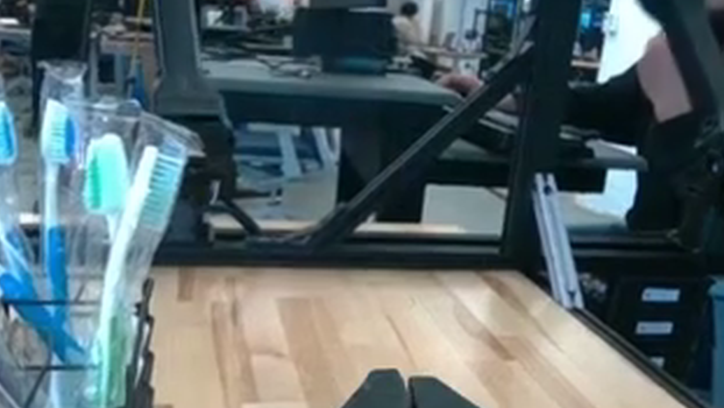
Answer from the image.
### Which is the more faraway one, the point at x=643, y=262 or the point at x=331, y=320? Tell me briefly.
The point at x=643, y=262 is farther.

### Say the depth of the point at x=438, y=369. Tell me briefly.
Approximately 577 mm.

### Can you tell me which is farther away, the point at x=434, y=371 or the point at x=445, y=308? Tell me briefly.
The more distant is the point at x=445, y=308.

